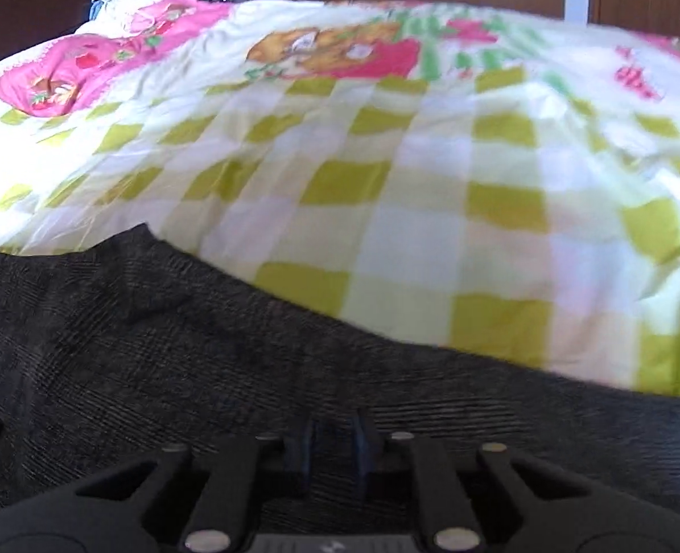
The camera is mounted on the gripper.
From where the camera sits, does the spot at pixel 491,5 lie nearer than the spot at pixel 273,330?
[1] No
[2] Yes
1
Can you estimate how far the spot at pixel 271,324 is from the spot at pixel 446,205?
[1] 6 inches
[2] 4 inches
1
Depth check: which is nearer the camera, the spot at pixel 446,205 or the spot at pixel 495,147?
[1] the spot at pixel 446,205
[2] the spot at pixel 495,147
1
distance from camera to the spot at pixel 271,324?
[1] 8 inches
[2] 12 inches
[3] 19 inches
1
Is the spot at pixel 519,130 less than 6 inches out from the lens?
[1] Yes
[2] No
2
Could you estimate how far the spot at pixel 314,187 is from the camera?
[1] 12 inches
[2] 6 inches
1
